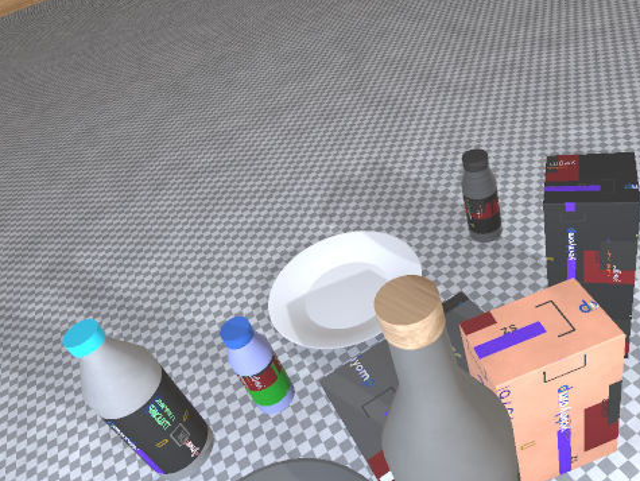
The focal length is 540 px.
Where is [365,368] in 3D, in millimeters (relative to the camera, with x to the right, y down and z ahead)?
(49, 133, 569)

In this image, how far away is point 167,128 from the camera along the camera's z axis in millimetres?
1257

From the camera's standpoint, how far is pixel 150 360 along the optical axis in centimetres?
50.5

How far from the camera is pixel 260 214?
0.879 m

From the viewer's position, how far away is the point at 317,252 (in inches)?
29.06

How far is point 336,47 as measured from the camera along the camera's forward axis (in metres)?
1.345

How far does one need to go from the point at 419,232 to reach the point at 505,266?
13.4 cm

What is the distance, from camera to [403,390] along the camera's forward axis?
10.77 inches

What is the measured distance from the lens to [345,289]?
688 mm

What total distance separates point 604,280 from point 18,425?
679 millimetres

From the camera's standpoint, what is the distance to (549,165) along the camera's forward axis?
0.449m

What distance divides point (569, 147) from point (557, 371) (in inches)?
20.27

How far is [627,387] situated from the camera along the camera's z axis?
0.484 metres

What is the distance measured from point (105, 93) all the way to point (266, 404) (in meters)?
1.287

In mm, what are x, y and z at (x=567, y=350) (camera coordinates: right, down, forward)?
(167, 74, 355)

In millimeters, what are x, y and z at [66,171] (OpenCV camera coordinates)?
(-554, -153, 1234)

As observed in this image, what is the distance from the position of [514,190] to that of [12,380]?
72.2cm
